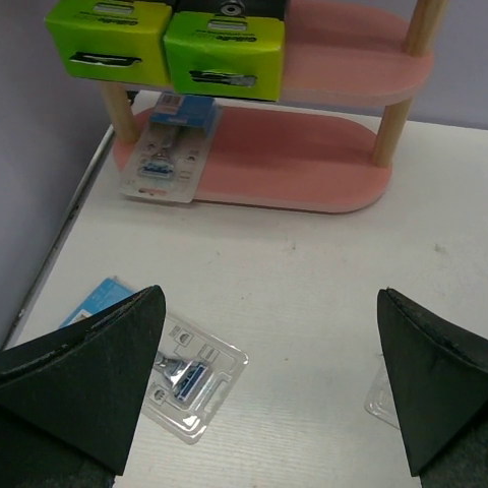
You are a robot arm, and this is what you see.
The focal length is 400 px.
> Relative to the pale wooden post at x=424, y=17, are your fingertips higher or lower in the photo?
In the photo, the fingertips appear lower than the pale wooden post at x=424, y=17.
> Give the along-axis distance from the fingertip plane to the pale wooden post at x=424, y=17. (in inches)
Approx. 13.8 inches.
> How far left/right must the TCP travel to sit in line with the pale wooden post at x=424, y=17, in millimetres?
139 millimetres right or so.
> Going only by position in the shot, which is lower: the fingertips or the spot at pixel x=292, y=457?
The spot at pixel x=292, y=457 is lower in the shot.
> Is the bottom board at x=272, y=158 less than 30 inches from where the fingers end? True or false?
True
